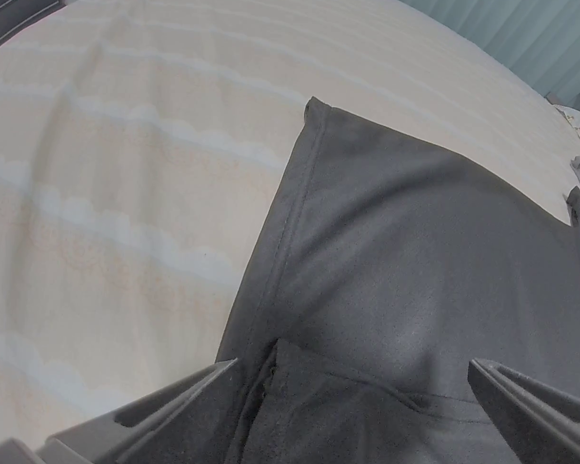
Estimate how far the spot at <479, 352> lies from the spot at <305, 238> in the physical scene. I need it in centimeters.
12.6
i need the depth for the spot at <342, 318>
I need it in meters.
0.110
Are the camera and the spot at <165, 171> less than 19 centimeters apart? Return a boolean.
True
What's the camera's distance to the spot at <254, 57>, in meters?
0.212
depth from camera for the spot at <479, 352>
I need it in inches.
4.3
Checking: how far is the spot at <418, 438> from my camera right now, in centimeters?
8.3
